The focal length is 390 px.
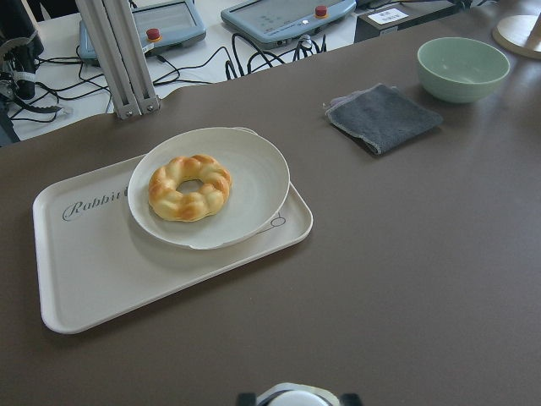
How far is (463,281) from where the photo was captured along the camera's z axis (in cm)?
41.8

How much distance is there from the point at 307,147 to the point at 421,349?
303mm

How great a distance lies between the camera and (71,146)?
57.9cm

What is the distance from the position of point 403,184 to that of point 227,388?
1.064 feet

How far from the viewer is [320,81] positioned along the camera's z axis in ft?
2.184

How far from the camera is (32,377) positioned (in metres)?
0.369

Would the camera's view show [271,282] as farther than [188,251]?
No

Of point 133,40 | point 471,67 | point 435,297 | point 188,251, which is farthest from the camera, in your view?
point 471,67

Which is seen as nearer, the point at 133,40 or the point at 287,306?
the point at 287,306

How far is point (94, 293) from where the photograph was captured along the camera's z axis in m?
0.422

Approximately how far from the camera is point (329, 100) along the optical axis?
63.2 cm

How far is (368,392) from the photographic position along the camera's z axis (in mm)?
351

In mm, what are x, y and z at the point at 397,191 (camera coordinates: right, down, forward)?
(162, -17, 503)

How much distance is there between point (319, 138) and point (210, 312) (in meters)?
0.300

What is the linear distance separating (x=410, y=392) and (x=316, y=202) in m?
0.233

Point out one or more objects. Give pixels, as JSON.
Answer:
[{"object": "cap", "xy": [296, 396]}]

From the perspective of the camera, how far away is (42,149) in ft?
1.892

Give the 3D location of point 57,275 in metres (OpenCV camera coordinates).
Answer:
(-0.238, 0.078, 0.438)
